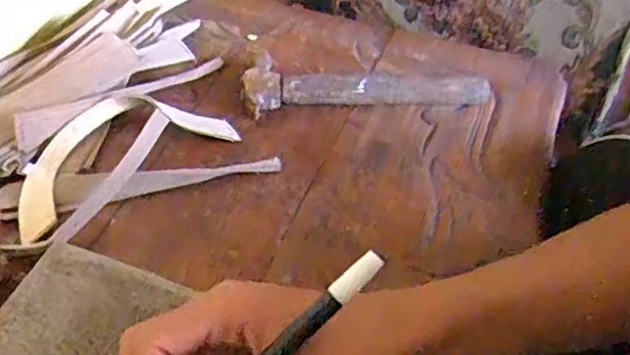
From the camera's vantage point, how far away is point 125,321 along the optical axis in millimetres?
370

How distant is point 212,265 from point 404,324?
0.162m

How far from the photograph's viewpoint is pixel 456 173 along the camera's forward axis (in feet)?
1.658

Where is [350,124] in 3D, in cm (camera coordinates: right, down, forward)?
(3.0, -4.5, 53.7)

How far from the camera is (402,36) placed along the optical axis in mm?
652

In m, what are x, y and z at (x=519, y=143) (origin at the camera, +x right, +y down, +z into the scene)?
(0.176, -0.029, 0.542)

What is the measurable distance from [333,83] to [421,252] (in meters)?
0.173

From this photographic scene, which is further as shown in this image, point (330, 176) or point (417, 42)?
point (417, 42)

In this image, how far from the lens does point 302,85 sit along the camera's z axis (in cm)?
54.0

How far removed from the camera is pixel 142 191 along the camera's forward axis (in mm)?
454

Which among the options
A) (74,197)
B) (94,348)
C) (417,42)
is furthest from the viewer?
(417,42)

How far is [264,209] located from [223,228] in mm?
34

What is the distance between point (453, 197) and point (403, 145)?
0.216ft

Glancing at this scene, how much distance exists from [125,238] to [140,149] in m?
0.071

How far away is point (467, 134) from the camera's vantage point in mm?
535

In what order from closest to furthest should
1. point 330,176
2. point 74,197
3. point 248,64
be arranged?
1. point 74,197
2. point 330,176
3. point 248,64

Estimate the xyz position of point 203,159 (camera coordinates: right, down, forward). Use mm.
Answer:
(-85, -13, 480)

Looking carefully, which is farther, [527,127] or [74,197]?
[527,127]

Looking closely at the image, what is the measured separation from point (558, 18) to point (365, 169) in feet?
0.858

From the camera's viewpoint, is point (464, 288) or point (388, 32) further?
point (388, 32)

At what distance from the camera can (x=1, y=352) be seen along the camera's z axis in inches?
13.78

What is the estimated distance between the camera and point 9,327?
1.188 feet

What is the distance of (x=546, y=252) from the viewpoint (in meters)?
0.364
